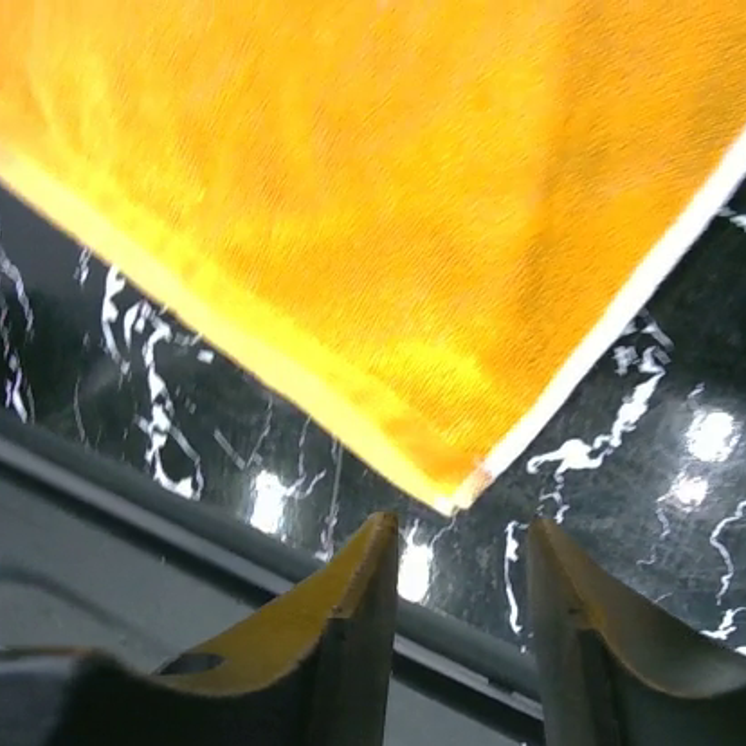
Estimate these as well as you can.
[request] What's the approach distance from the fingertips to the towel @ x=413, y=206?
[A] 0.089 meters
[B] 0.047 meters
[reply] A
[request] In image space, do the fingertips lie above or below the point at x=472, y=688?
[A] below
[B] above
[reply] B
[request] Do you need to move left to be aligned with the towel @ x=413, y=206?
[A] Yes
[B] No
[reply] A
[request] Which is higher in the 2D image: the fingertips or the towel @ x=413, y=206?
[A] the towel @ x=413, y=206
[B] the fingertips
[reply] A
